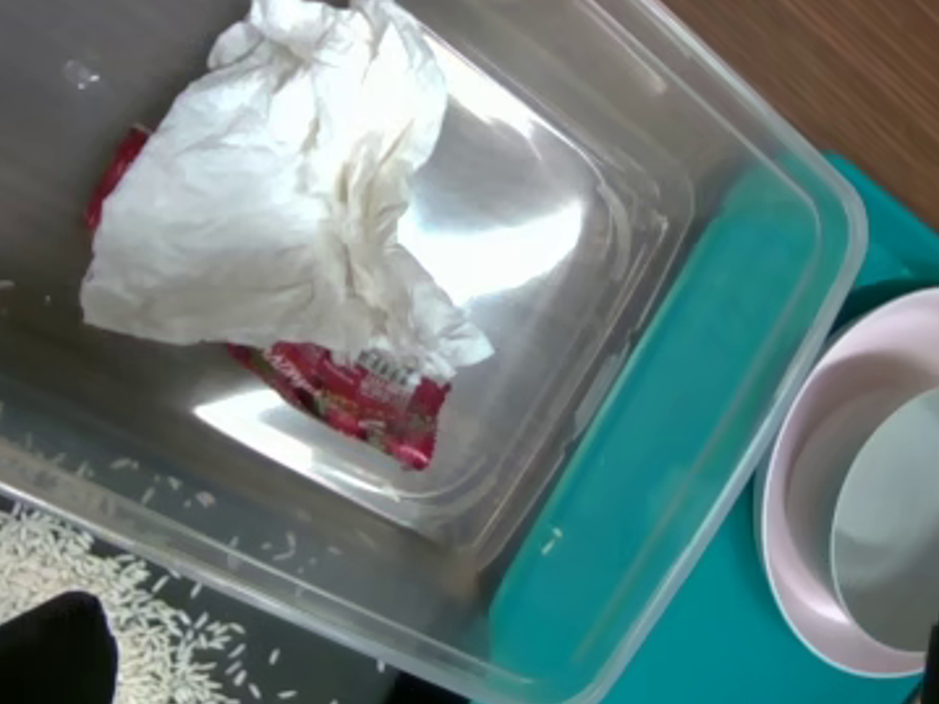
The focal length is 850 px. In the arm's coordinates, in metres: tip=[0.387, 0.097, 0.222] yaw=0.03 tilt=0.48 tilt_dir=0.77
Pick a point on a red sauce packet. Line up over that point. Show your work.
Red sauce packet: at (377, 401)
Spot straight below the gripper: (307, 365)
Error right in the image ≈ 0.023 m
Error up in the image ≈ -0.014 m
Image right, in the arm's axes = (cos(yaw), sin(yaw)) = (cos(0.03), sin(0.03)) = (1.000, 0.030)
Image up, in the arm's axes = (-sin(yaw), cos(yaw)) = (-0.030, 1.000)
Move = error right * image right + error up * image up = 0.023 * (1.000, 0.030) + (-0.014) * (-0.030, 1.000) = (0.023, -0.013) m
Target = tip + move = (0.387, 0.097) + (0.023, -0.013) = (0.410, 0.084) m
Length of the move = sqrt(0.023^2 + (-0.013)^2) = 0.026 m
Lined up already (within 0.02 m)? 0.026 >= 0.02, so no
